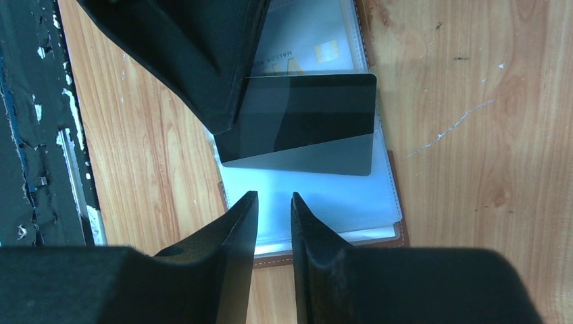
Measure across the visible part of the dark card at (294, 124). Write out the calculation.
Real size ≈ 5.1 cm
Opposite edges: (292, 170), (297, 75)
Size in the image = sqrt((297 - 292)^2 + (170 - 75)^2) = 95 px
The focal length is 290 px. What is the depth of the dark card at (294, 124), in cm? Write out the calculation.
Distance = focal length * real size / size in the image = 290 * 5.1 / 95 = 15.6 cm
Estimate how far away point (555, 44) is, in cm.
12.5
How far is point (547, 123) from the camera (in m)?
0.132
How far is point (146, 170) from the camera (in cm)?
20.1
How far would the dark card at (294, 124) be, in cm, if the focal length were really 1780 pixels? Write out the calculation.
Distance = focal length * real size / size in the image = 1780 * 5.1 / 95 = 95.6 cm
